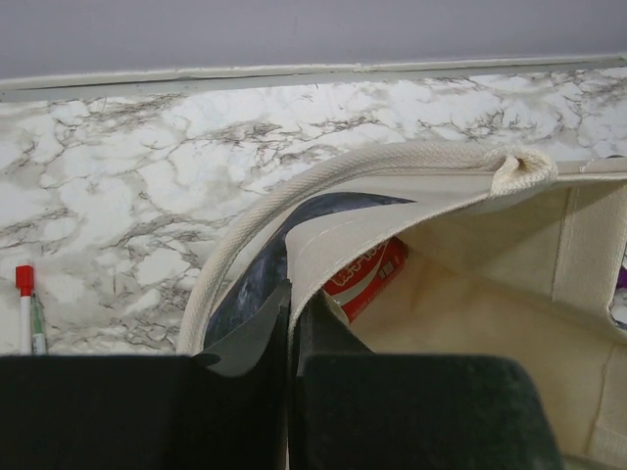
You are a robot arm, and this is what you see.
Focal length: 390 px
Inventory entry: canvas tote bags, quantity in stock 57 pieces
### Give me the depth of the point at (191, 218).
467 millimeters.

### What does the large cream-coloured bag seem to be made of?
Canvas or a similar fabric

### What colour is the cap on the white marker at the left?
The marker's cap is red.

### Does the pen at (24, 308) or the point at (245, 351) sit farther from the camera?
The pen at (24, 308).

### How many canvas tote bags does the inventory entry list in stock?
The entry lists 57 pieces in stock.

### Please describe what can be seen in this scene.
An open cream bag lies on a surface with a white and grey marble pattern, and a red item with white markings is inside it. Two slim pen-like items are on the left. The dark gripper reaches in from the bottom of the view.

